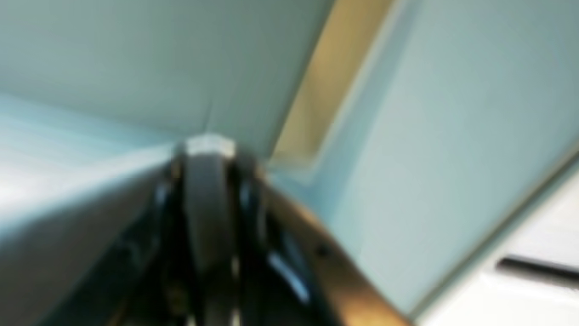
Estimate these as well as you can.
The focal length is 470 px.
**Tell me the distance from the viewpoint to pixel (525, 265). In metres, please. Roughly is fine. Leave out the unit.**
0.70

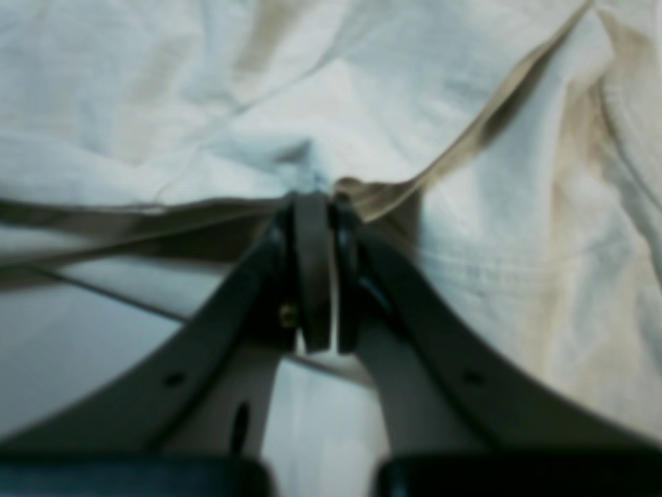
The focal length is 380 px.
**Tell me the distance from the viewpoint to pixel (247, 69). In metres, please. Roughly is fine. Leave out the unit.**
0.17

